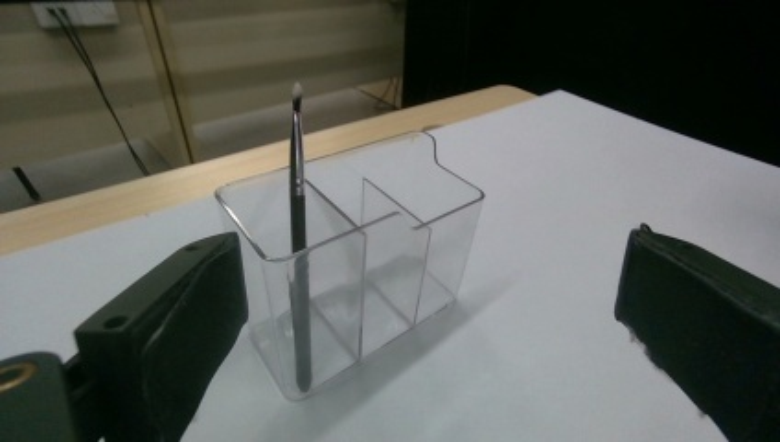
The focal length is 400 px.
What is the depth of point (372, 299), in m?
0.198
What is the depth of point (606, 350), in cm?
24.6
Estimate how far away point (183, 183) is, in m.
0.396
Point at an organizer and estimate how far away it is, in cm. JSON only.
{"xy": [385, 288], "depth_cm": 20.1}
